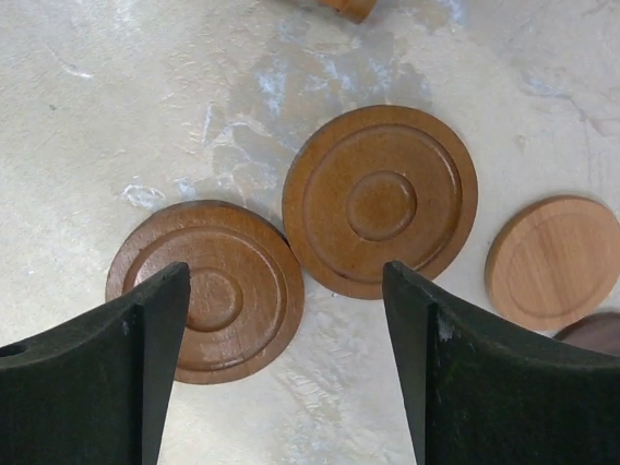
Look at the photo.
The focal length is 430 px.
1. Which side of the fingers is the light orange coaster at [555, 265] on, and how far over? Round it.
7 in to the right to line up with the light orange coaster at [555, 265].
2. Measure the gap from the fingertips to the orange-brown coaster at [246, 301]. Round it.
Estimated at 4 in.
